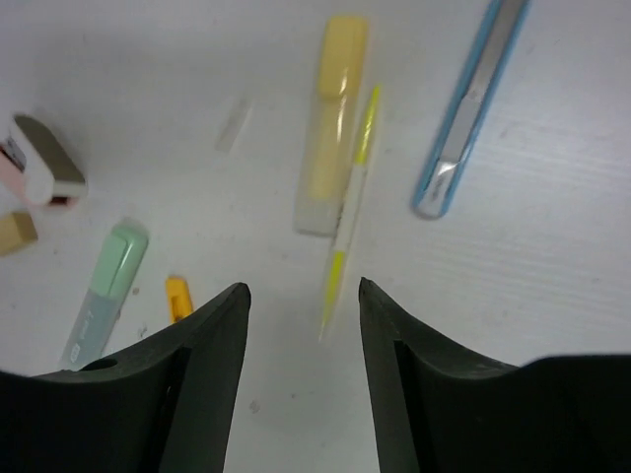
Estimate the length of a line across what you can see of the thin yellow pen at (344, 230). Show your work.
True span ≈ 14.5 cm
Opposite edges: (320, 338), (378, 87)
Span in the image = √((378 − 320)² + (338 − 87)²) = 258 px
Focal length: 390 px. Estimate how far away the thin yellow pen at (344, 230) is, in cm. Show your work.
Depth = focal length × true span ÷ span in the image = 390 × 14.5 ÷ 258 = 21.9 cm
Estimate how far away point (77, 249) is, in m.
0.265
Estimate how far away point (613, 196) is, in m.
0.190
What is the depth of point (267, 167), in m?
0.231
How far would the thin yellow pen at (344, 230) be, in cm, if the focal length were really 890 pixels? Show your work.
Depth = focal length × true span ÷ span in the image = 890 × 14.5 ÷ 258 = 50.0 cm
